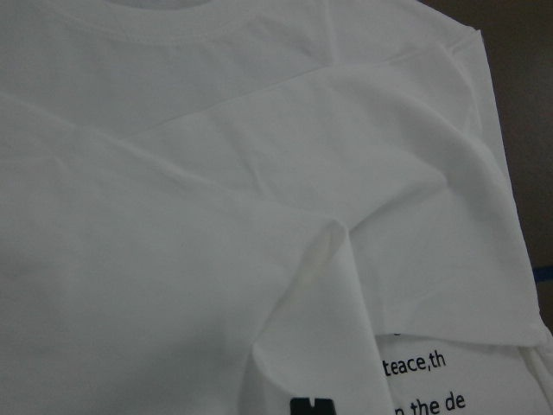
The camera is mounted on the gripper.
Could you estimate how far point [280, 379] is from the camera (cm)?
18.5
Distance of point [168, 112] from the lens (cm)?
22.4
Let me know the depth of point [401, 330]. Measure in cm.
22.4
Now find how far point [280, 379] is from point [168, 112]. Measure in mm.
152
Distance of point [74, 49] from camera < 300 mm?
Yes
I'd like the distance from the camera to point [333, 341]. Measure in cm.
20.1
